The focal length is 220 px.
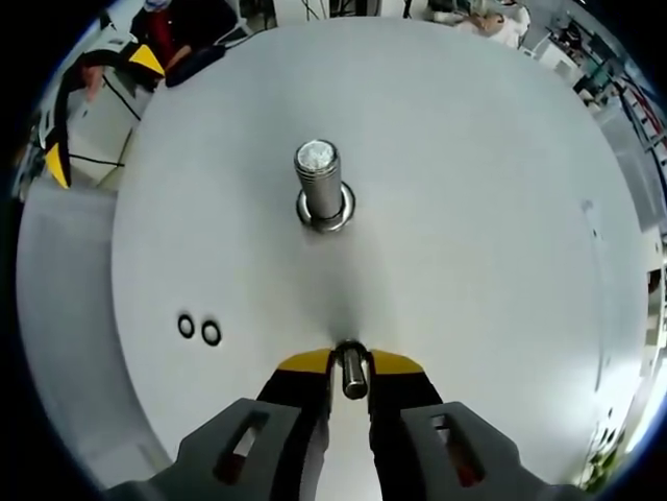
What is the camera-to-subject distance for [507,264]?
0.14 m

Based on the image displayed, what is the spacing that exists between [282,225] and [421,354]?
4.97 inches

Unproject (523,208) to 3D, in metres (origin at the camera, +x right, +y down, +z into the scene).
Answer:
(0.167, -0.043, 0.148)

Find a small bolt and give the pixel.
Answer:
[355, 374]

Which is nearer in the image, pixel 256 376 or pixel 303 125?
pixel 256 376

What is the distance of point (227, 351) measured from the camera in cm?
13.0

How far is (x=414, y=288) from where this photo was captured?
13.7cm

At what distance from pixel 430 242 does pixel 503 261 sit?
0.221 feet

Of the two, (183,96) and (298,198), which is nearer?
(298,198)

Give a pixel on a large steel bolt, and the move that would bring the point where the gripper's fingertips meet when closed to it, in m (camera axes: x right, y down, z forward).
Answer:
(322, 188), offset (-0.012, -0.091, -0.032)

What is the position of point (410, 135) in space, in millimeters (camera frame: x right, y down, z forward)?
(58, -100, 159)

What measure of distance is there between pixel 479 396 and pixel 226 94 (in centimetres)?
37.8

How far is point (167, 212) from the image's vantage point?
0.494ft

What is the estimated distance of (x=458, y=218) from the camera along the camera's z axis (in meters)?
0.14

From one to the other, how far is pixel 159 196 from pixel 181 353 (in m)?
0.14

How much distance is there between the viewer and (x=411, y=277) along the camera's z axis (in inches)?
5.44

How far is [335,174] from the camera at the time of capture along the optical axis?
0.09 meters

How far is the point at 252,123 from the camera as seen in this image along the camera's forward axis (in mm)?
164
